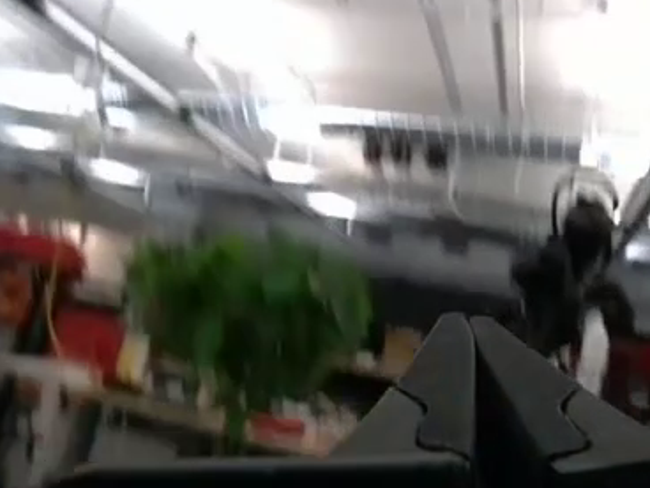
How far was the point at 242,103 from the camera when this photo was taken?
4.489 metres

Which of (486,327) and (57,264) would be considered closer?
(486,327)

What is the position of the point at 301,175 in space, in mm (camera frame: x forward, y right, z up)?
(5097, -188, 593)

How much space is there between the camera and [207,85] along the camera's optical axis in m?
4.568

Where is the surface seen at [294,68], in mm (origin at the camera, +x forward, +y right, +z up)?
(4105, -202, 1234)

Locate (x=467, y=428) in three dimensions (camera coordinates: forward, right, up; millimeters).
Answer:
(64, 16, -21)

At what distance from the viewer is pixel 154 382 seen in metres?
2.747

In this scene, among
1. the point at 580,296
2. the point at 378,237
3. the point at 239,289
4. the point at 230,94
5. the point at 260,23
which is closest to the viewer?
the point at 239,289

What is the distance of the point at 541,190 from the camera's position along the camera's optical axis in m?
4.643

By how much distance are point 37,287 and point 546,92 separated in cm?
313.7

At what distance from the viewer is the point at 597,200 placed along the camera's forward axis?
711mm

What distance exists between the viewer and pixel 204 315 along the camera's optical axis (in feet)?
1.754

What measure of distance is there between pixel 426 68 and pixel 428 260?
1.963 meters

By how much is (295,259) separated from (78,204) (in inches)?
222.14

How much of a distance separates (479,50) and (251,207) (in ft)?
9.127

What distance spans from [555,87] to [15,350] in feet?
11.037

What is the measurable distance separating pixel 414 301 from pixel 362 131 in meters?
1.623

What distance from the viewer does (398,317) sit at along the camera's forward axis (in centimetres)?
513.0

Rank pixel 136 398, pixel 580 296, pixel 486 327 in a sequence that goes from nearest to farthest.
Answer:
1. pixel 486 327
2. pixel 580 296
3. pixel 136 398

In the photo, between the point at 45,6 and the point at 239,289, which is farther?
the point at 45,6

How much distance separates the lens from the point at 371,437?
6.2 centimetres

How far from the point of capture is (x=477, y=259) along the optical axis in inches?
197.77

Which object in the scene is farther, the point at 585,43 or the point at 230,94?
the point at 230,94
